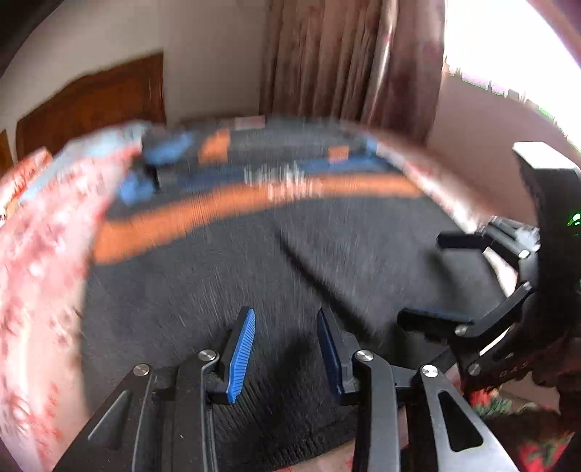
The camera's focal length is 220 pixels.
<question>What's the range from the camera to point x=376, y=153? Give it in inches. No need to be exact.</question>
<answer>13 in</answer>
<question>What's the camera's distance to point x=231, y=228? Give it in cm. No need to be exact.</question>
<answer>19 cm</answer>
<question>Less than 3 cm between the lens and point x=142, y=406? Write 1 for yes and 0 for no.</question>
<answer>0</answer>
